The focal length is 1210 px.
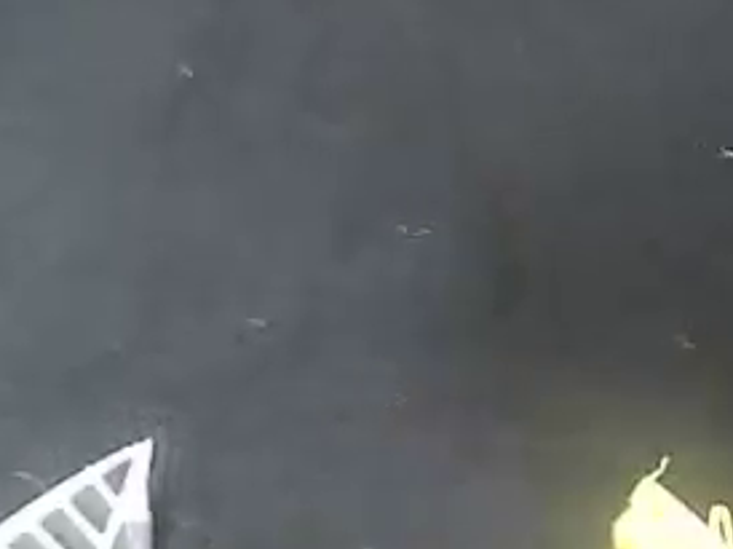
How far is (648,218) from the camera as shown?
19.0 centimetres

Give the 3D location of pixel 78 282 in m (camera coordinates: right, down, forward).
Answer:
(-0.047, 0.001, 0.194)

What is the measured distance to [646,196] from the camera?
18.9 cm

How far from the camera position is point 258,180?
7.45 inches

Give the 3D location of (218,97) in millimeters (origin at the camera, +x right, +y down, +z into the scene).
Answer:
(-23, -27, 186)

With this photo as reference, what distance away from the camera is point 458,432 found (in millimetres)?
199

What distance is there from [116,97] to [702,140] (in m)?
0.089

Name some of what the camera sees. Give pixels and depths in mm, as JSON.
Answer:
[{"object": "black table", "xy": [271, 79], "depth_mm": 185}]

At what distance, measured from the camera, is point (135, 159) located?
189 millimetres

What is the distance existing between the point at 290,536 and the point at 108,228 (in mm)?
60

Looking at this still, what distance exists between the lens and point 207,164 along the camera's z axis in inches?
7.43

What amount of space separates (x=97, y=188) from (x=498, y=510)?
84 millimetres

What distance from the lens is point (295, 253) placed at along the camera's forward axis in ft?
0.630

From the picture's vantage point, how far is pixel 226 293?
0.194m

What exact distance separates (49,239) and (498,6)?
0.258 feet
